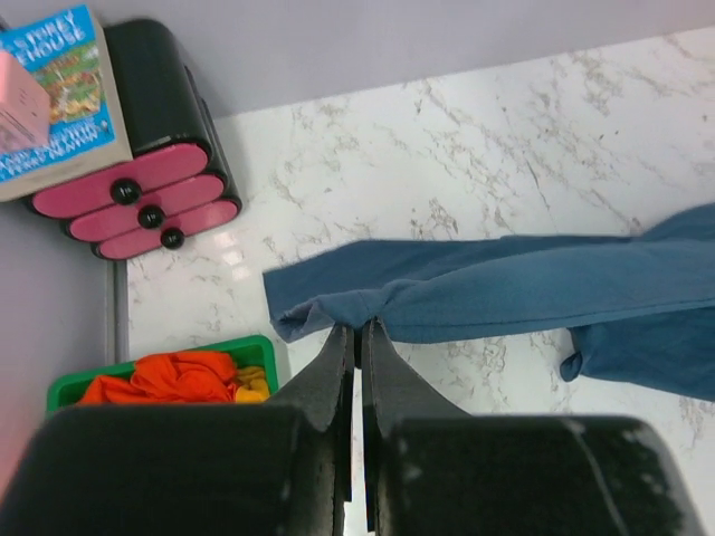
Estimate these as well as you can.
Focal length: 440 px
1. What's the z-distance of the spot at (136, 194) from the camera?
Roughly 45.7 cm from the viewpoint.
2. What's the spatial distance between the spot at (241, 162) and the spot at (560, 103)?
Somewhere around 50.0 cm.
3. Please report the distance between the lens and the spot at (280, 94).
It's about 66.8 cm away.
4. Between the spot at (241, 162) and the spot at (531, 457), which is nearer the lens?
That would be the spot at (531, 457).
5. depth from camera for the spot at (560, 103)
About 67.9 cm.
